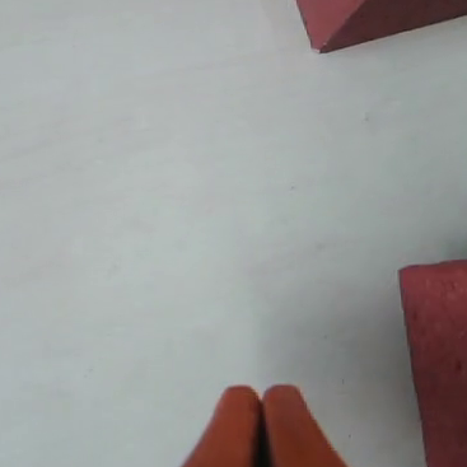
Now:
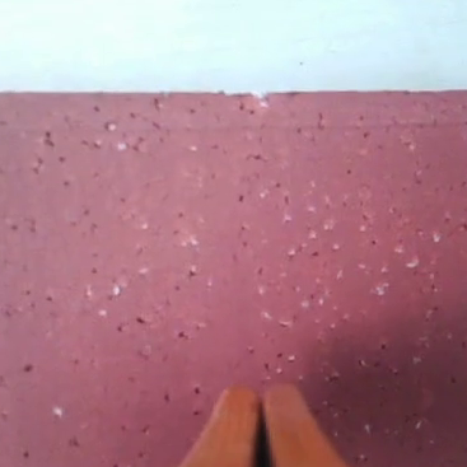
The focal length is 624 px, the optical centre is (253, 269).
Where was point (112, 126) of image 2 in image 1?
out of view
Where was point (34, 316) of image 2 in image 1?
out of view
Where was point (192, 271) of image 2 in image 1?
out of view
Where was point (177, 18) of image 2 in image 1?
out of view
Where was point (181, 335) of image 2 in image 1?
out of view
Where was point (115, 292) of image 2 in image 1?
out of view
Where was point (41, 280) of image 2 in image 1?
out of view
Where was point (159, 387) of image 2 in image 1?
out of view
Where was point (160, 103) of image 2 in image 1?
out of view
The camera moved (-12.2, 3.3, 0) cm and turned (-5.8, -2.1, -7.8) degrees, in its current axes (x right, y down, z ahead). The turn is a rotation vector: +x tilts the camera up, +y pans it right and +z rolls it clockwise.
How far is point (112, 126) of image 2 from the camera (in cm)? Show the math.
Same point in image 1: out of view, so can't triangulate
Depth ≈ 15.1 cm
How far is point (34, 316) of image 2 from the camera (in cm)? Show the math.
Same point in image 1: out of view, so can't triangulate
Depth ≈ 14.9 cm
